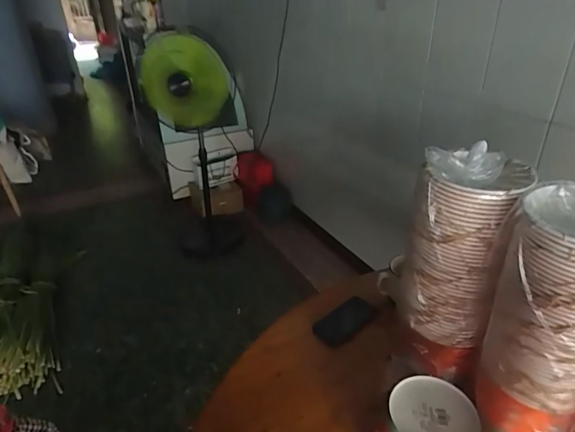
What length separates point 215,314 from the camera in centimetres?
204.2

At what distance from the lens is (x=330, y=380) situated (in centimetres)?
84.4

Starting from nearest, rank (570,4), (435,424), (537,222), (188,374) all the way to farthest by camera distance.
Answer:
(537,222) → (435,424) → (570,4) → (188,374)

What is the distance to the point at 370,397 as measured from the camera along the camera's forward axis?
79.8 centimetres

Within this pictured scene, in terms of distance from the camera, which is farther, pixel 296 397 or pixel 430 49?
pixel 430 49

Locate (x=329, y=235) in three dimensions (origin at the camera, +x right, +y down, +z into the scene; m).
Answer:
(0.274, 0.129, 2.675)

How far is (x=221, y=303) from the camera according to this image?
209.1 centimetres

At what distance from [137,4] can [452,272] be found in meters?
2.300

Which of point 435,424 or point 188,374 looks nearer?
point 435,424

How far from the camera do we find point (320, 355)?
897mm

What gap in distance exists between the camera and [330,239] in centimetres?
268.9

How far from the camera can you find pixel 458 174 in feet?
2.021

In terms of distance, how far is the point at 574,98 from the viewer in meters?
1.090

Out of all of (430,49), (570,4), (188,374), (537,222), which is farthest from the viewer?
(188,374)

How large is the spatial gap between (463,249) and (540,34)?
1.027 m

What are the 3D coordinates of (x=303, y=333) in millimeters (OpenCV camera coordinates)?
(38, 268, 943)

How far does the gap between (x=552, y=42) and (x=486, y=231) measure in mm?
1065

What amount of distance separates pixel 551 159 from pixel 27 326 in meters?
2.105

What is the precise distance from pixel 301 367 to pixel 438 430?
1.082 ft

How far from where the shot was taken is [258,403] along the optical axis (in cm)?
78.5

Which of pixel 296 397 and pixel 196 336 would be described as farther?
pixel 196 336

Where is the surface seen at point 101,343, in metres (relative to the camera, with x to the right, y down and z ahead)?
(-0.854, 0.584, 1.900)
